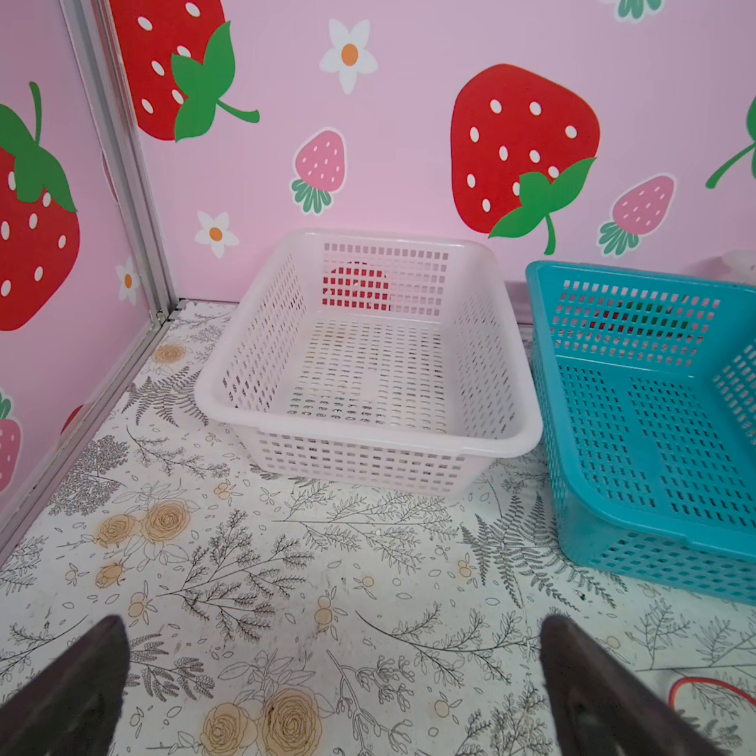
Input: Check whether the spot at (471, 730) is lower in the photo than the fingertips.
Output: Yep.
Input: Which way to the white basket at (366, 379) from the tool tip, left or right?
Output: Easy: right.
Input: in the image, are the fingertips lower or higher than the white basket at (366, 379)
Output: In the image, the fingertips appear lower than the white basket at (366, 379).
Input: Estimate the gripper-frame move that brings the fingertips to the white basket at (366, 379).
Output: You'd move 3.7 centimeters right, 11.7 centimeters down and 38.8 centimeters forward.
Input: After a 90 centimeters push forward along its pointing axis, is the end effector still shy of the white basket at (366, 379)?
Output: Nope.
